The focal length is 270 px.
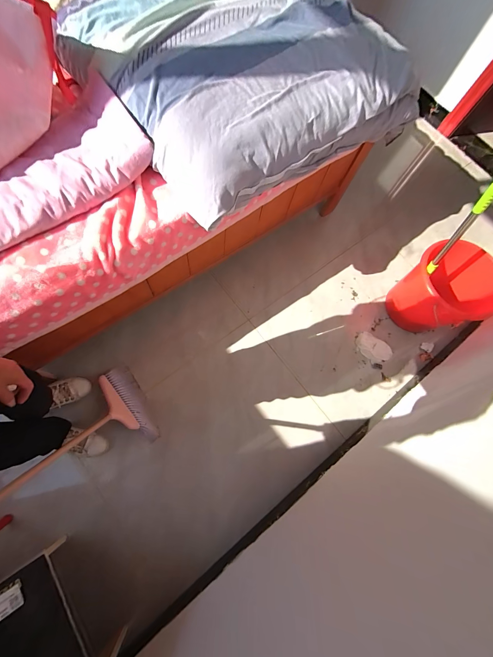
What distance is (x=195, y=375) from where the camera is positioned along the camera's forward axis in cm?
104.4

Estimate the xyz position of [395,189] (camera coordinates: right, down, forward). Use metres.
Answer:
(0.916, -0.851, 1.795)

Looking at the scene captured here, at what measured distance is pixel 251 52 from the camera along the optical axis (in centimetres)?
68.8

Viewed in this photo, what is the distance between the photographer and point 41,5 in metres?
0.519

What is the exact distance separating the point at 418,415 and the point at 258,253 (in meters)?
0.810

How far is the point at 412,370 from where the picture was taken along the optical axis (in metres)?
1.117

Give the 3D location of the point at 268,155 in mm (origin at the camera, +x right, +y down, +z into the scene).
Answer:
(48, -410, 680)

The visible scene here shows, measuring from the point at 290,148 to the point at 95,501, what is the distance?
1235 mm

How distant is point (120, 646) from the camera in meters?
0.686

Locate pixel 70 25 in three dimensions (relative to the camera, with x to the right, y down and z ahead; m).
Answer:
(-0.408, -0.692, 0.641)

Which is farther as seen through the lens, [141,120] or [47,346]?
[47,346]

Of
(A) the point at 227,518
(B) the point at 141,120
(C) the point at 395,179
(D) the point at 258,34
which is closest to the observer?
(B) the point at 141,120

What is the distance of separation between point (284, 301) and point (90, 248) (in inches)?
29.36

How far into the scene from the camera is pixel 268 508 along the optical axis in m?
0.888

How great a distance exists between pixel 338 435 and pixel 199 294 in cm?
76.4

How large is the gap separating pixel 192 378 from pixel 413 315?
87.1 centimetres

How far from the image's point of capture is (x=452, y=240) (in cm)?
84.4

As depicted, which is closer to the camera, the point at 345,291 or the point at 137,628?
the point at 137,628

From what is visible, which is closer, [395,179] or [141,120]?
[141,120]

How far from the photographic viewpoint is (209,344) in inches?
42.20

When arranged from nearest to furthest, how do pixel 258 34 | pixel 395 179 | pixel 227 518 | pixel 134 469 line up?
1. pixel 258 34
2. pixel 227 518
3. pixel 134 469
4. pixel 395 179

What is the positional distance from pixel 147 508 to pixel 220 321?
0.739m

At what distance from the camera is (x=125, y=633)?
708 millimetres
